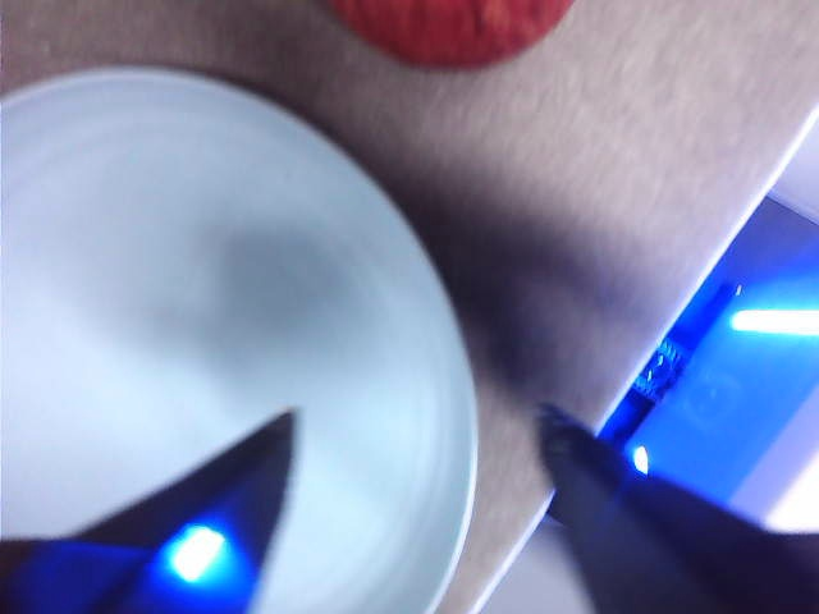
Q: Along the gripper's pointing direction, how far is the fingertip plane from the blue plate located at (219, 293) in mm? Roughly is fine. Reply in plain English.
A: The approach-axis offset between the TCP and the blue plate located at (219, 293) is 61 mm.
Q: The gripper should point straight at the blue plate located at (219, 293). How far must it move in each in-plane direction in mm? Roughly is fine. Reply in plain English.
A: To line the gripper up with the blue plate located at (219, 293), it should move 64 mm to the left and 11 mm up.
